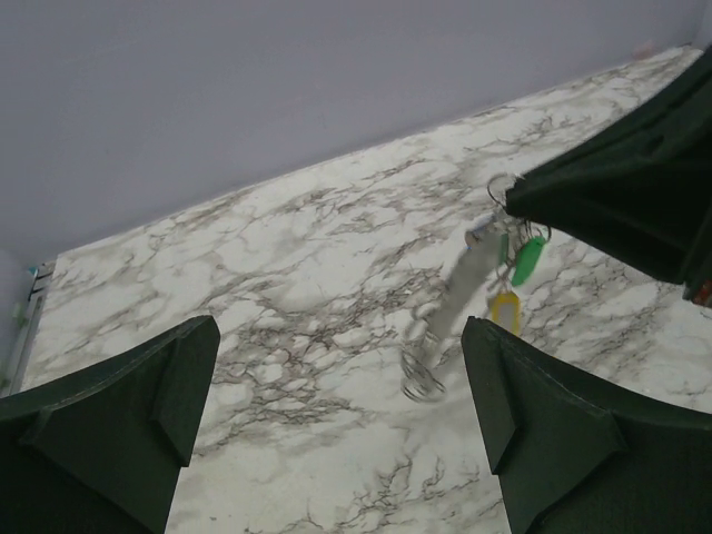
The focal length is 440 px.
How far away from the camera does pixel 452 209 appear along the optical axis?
0.574 meters

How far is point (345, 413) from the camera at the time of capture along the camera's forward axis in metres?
0.411

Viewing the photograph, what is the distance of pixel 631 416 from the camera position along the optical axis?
0.066m

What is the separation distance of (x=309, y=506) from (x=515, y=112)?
640mm

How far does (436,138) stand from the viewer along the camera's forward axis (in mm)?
694

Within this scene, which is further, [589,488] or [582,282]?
[582,282]

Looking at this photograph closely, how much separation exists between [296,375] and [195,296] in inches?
7.59

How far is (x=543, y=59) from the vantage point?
0.707m

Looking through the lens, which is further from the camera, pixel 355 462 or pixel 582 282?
pixel 582 282

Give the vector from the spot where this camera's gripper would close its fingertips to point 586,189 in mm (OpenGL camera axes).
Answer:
(99, 53, -27)

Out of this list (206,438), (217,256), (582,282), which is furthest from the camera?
(217,256)

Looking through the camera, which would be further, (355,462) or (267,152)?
(267,152)

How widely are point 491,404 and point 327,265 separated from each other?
431mm

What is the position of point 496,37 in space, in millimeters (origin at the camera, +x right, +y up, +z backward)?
(209, 359, -659)

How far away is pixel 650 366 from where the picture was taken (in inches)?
15.24

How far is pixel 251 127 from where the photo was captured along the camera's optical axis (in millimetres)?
645

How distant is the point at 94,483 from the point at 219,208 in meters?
0.629

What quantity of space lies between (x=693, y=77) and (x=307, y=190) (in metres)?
0.559

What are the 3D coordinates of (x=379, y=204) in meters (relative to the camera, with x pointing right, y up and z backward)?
(0.028, 0.095, -0.608)

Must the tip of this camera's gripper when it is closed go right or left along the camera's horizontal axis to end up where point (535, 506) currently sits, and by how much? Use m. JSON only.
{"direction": "right", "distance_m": 0.045}

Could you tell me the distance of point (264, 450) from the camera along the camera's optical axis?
40.0 cm

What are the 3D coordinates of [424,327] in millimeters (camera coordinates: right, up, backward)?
(68, -58, -458)

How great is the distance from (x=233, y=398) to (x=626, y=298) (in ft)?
1.353

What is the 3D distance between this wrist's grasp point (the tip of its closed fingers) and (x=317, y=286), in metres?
0.379

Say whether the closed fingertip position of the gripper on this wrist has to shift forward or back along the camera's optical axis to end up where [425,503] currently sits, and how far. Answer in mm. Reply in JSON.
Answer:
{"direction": "forward", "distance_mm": 197}

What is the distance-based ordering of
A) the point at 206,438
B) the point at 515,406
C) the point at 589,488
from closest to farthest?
the point at 589,488 → the point at 515,406 → the point at 206,438

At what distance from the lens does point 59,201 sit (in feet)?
2.077
